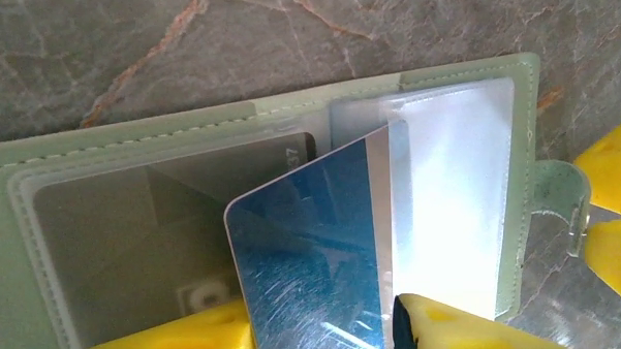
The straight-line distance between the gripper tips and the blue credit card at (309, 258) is 2 cm.
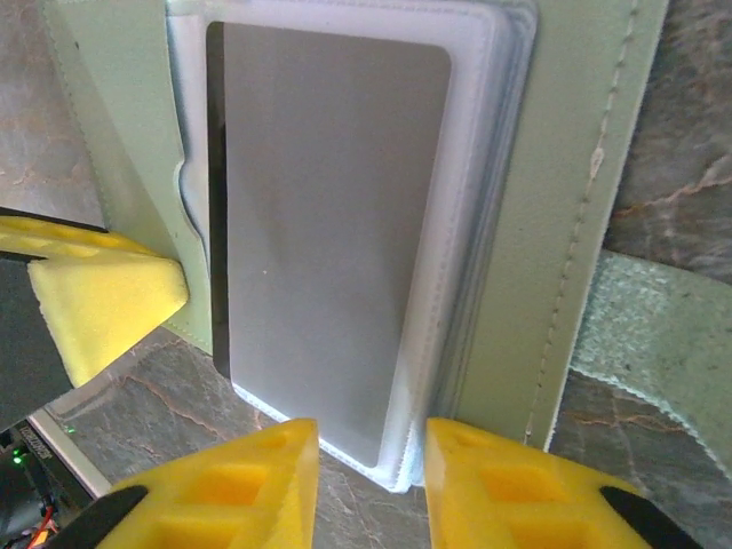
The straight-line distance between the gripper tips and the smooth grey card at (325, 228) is 4 cm.
